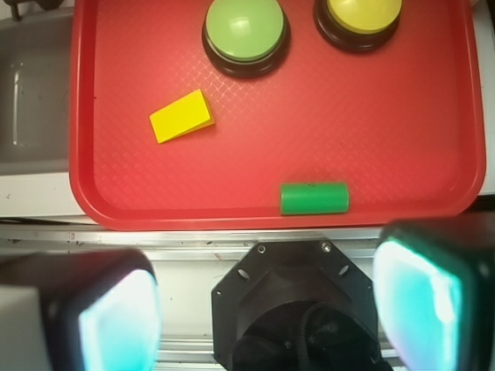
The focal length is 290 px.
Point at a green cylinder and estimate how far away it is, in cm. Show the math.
Pixel: (314, 197)
Opposite edges: (281, 198), (349, 198)
Size in the image = 349 - 281 = 68 px
Physical size: about 6.2 cm
Depth = focal length * physical size / size in the image = 290 * 6.2 / 68 = 26.4 cm
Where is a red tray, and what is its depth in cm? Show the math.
Pixel: (399, 131)
Opposite edges: (71, 88), (480, 88)
Size in the image = 480 - 71 = 409 px
Physical size: about 41.7 cm
Depth = focal length * physical size / size in the image = 290 * 41.7 / 409 = 29.6 cm
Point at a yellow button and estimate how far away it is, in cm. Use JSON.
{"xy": [360, 2], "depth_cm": 26.0}
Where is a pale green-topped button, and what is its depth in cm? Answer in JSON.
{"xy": [246, 29], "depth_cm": 25.8}
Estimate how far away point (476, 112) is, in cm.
28.7
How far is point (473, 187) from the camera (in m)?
0.28
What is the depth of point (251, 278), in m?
0.26
